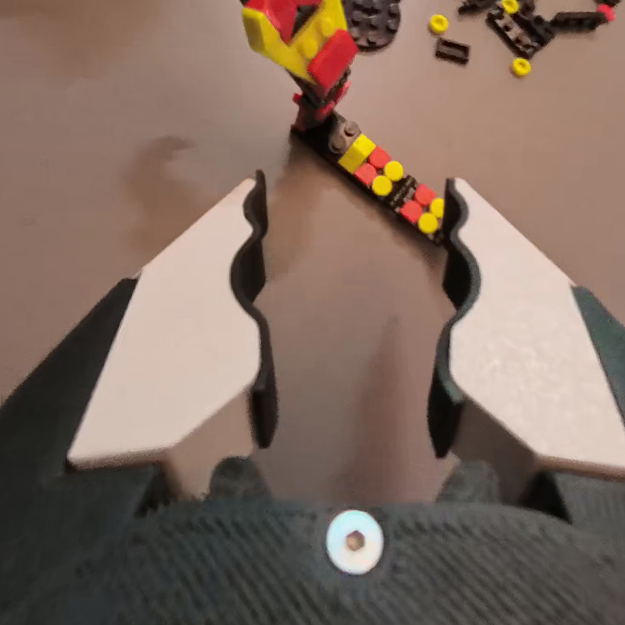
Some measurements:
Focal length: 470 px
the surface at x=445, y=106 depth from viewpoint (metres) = 0.19
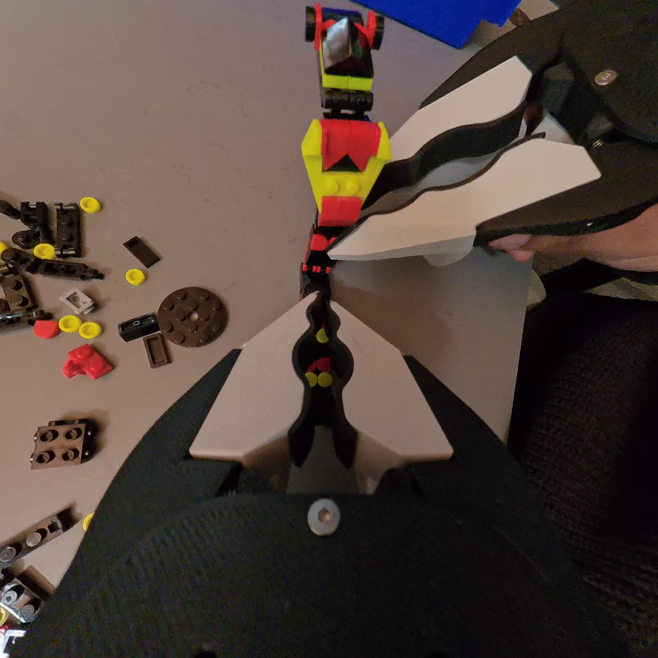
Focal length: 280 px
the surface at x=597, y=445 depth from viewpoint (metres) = 0.15
